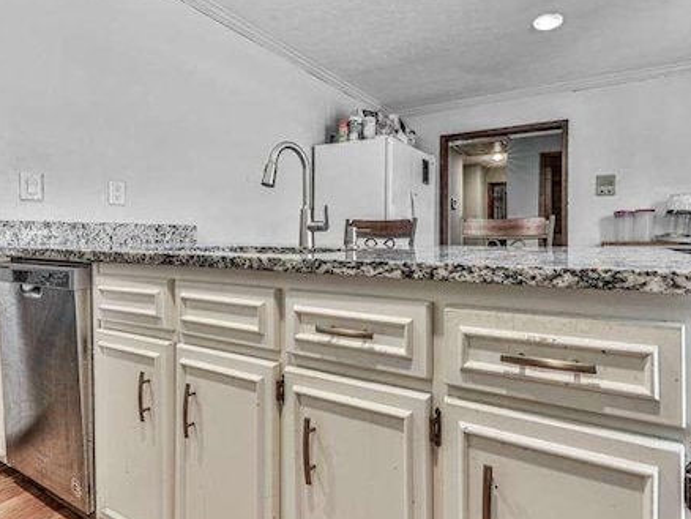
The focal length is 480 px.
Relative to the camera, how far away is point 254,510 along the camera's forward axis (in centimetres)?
107

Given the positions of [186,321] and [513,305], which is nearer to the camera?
[513,305]

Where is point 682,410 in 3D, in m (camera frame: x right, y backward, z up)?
(0.46, -0.61, -0.21)

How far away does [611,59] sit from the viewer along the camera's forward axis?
132 inches

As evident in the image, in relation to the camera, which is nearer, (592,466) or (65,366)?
(592,466)

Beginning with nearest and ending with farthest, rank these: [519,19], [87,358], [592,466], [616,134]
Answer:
[592,466], [87,358], [519,19], [616,134]

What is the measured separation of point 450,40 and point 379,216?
4.59 ft

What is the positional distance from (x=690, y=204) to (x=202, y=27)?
3.59 metres

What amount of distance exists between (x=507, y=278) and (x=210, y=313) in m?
0.71

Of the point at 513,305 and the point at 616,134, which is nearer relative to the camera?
the point at 513,305

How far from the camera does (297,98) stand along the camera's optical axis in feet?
12.2

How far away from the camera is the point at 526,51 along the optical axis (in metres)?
3.30

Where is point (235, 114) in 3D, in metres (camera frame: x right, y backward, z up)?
(-0.70, -3.16, 0.96)

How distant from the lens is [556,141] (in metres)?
6.27

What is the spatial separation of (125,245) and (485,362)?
7.13ft

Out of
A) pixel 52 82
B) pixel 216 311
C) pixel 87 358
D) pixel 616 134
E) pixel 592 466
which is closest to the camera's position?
pixel 592 466

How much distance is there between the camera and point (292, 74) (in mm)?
3654

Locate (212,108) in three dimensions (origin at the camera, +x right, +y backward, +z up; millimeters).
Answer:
(-799, -2973, 935)

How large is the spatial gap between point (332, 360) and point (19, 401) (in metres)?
1.29

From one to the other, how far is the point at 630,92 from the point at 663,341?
3907 millimetres

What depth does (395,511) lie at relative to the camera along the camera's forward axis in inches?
34.5

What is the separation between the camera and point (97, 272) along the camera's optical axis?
55.6 inches

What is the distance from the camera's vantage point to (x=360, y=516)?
0.92 meters
